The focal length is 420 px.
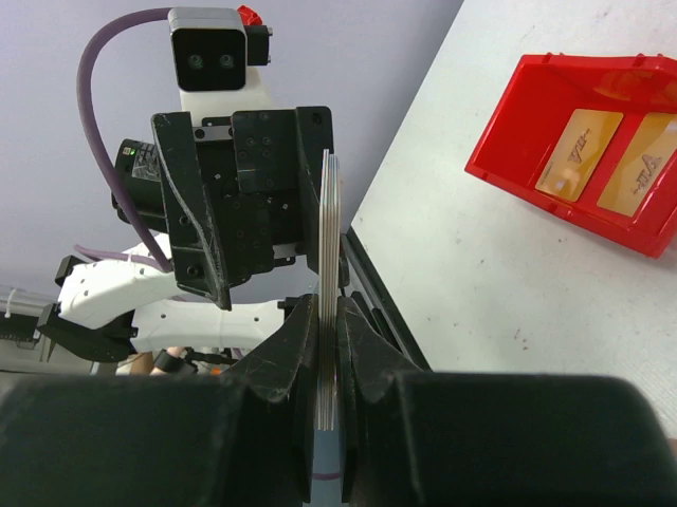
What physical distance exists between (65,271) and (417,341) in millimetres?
439

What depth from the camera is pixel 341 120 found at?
75.4cm

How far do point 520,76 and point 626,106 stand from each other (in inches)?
3.63

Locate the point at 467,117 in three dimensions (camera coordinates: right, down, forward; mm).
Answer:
(179, -184, 568)

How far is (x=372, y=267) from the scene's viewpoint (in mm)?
705

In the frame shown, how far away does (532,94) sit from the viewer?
0.395m

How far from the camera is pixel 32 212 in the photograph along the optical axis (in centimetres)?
70.1

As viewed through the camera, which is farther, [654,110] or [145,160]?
[654,110]

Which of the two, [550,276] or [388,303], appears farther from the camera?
[388,303]

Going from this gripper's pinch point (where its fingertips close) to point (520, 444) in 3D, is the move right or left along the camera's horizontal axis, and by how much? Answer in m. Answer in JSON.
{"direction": "right", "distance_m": 0.016}

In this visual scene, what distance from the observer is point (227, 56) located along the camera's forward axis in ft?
0.800

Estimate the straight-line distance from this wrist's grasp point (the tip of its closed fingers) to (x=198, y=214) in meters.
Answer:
0.096

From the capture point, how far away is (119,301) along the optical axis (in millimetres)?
454

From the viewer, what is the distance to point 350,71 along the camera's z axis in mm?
712

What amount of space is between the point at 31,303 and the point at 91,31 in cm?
48.3

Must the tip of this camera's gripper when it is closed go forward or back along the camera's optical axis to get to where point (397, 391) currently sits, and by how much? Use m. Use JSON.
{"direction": "back", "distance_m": 0.112}

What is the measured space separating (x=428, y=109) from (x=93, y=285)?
0.532 meters

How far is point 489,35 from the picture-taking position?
0.565m

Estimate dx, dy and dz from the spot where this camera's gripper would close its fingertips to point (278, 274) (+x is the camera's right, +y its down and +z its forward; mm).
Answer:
(-122, 29, 755)

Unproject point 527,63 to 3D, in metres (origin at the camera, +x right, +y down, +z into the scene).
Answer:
(0.175, -0.173, 0.378)

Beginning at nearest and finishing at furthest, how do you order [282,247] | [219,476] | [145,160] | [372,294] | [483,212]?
[219,476] < [282,247] < [145,160] < [483,212] < [372,294]

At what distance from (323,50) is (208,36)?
0.503m

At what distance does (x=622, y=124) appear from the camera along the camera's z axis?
365 mm

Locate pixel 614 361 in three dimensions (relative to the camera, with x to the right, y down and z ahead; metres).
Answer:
(0.219, 0.087, 0.325)

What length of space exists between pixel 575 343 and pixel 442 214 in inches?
10.00

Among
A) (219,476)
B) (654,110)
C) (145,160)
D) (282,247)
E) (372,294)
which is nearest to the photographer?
(219,476)

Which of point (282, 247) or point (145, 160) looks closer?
point (282, 247)
